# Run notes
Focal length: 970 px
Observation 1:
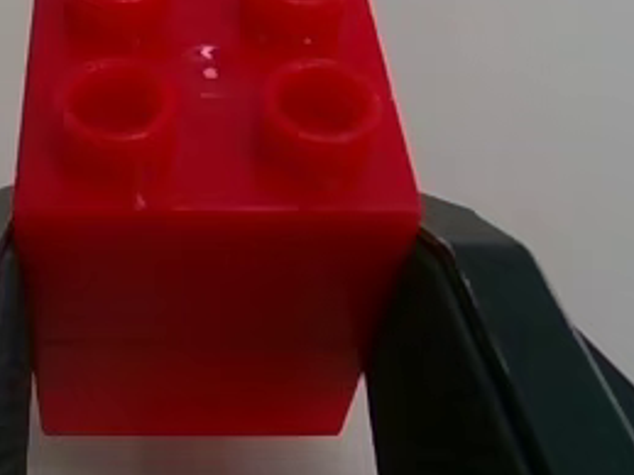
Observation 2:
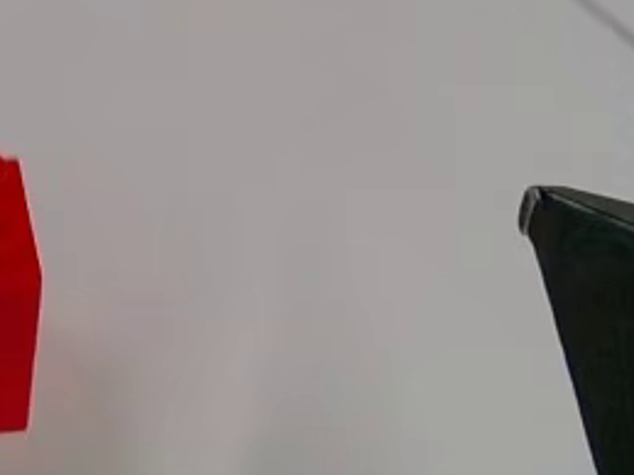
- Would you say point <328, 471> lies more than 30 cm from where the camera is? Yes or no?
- no
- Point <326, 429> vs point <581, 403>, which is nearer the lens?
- point <581, 403>
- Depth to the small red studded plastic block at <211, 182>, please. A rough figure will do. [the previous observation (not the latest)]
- around 8 cm
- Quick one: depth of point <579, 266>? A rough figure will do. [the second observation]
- around 10 cm
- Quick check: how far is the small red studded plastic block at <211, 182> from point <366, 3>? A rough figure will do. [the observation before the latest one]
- around 3 cm
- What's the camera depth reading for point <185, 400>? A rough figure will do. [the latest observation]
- around 18 cm
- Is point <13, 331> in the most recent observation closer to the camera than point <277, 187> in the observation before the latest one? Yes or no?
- no
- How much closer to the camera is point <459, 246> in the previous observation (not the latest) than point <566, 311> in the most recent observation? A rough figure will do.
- 2 cm
